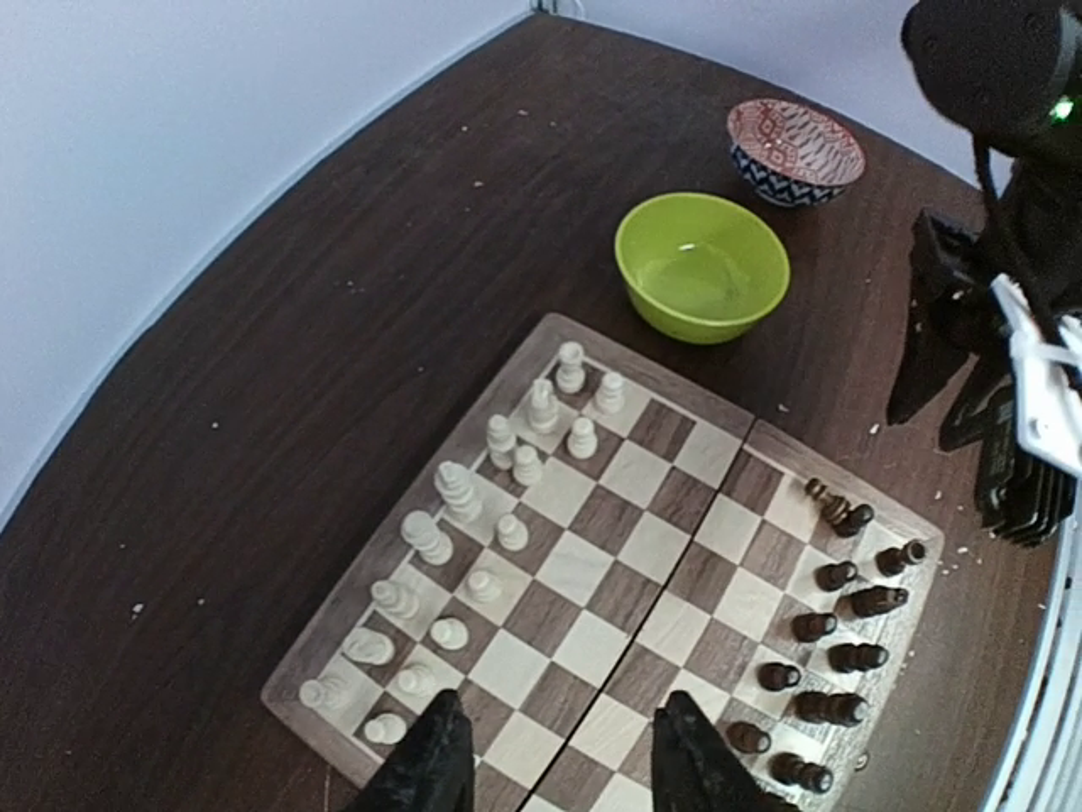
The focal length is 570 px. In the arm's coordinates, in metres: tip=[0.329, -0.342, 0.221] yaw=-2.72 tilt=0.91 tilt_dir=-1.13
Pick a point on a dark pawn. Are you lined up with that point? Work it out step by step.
Dark pawn: pixel (790, 770)
Spot straight below the gripper: (571, 707)
Gap right in the picture ≈ 0.105 m
Gap up in the picture ≈ -0.039 m
Picture right, in the arm's axes = (cos(yaw), sin(yaw)) = (cos(-2.72), sin(-2.72)) = (-0.912, -0.409)
Picture up, in the arm's axes = (-sin(yaw), cos(yaw)) = (0.409, -0.912)
Move = gap right × picture right + gap up × picture up = 0.105 × (-0.912, -0.409) + (-0.039) × (0.409, -0.912) = (-0.112, -0.007) m
New position = tip + move = (0.329, -0.342) + (-0.112, -0.007) = (0.217, -0.349) m
Distance to move = √((-0.112)² + (-0.007)²) = 0.112 m
Lined up (within 0.02 m)? 0.112 ≥ 0.02, so no
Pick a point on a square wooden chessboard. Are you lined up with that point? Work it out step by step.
Square wooden chessboard: pixel (660, 579)
Spot straight below the gripper: (571, 707)
Gap right in the picture ≈ 0.045 m
Gap up in the picture ≈ 0.064 m
Picture right, in the arm's axes = (cos(yaw), sin(yaw)) = (cos(-2.72), sin(-2.72)) = (-0.912, -0.409)
Picture up, in the arm's axes = (-sin(yaw), cos(yaw)) = (0.409, -0.912)
Move = gap right × picture right + gap up × picture up = 0.045 × (-0.912, -0.409) + 0.064 × (0.409, -0.912) = (-0.015, -0.077) m
New position = tip + move = (0.329, -0.342) + (-0.015, -0.077) = (0.314, -0.419) m
Distance to move = √((-0.015)² + (-0.077)²) = 0.078 m
Lined up (within 0.02 m)? 0.078 ≥ 0.02, so no
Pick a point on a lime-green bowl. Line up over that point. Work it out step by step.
Lime-green bowl: pixel (704, 266)
Spot straight below the gripper: (571, 707)
Gap right in the picture ≈ 0.093 m
Gap up in the picture ≈ 0.278 m
Picture right, in the arm's axes = (cos(yaw), sin(yaw)) = (cos(-2.72), sin(-2.72)) = (-0.912, -0.409)
Picture up, in the arm's axes = (-sin(yaw), cos(yaw)) = (0.409, -0.912)
Move = gap right × picture right + gap up × picture up = 0.093 × (-0.912, -0.409) + 0.278 × (0.409, -0.912) = (0.029, -0.292) m
New position = tip + move = (0.329, -0.342) + (0.029, -0.292) = (0.358, -0.634) m
Distance to move = √(0.029² + (-0.292)²) = 0.293 m
Lined up already (within 0.02 m)? 0.293 ≥ 0.02, so no
